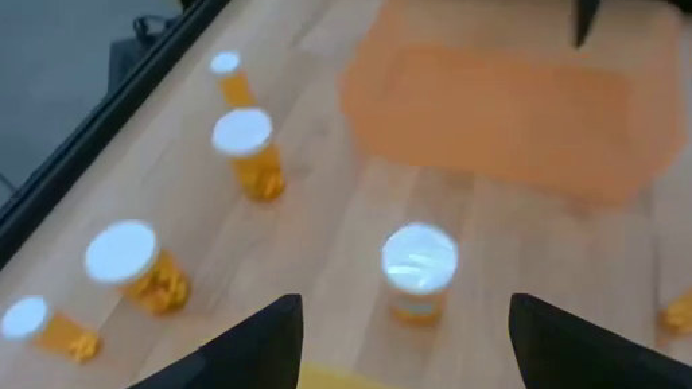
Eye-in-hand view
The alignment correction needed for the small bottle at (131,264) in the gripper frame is 158 mm left and 50 mm down.
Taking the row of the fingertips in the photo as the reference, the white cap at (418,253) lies above it.
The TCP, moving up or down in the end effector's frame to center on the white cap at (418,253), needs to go 40 mm down.
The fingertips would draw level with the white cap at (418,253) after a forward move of 143 mm.
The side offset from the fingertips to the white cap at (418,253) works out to 18 mm right.
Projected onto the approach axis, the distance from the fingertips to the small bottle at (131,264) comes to 149 mm.
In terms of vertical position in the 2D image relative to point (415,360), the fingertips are further up.
